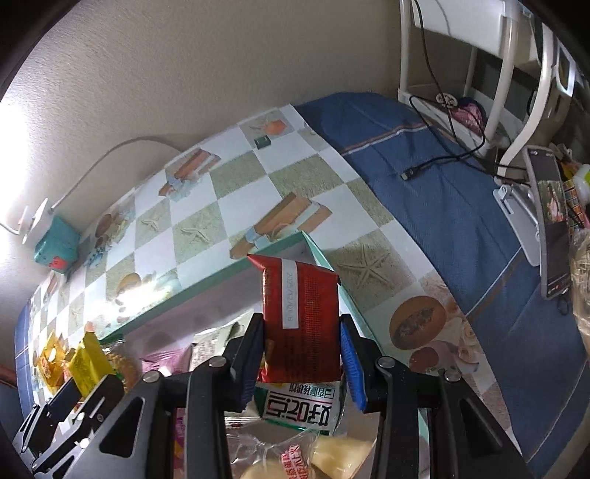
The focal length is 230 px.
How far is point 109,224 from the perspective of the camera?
0.28 meters

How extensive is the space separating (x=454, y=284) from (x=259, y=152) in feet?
0.90

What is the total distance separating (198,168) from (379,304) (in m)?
0.29

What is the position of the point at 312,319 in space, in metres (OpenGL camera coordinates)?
(0.007, -0.029, -0.107)

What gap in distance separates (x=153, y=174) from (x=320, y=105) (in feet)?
1.00

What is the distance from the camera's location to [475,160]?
22.6 centimetres

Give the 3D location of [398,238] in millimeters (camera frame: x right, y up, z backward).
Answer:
(92, 20, -196)

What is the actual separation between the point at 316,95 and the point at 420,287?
1.199ft

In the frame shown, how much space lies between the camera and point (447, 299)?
0.533 feet

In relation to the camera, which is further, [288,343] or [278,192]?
[278,192]

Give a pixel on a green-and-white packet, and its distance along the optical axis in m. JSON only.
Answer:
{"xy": [299, 405], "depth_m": 0.122}

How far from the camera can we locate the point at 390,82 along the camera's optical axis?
34.8 cm

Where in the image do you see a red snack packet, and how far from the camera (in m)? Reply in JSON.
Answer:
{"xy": [301, 317], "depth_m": 0.108}

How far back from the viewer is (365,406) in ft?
0.20

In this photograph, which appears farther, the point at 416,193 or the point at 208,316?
the point at 416,193

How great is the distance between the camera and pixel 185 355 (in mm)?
149

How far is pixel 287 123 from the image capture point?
0.935 feet

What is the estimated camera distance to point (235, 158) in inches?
10.89

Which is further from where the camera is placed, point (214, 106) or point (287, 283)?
point (214, 106)
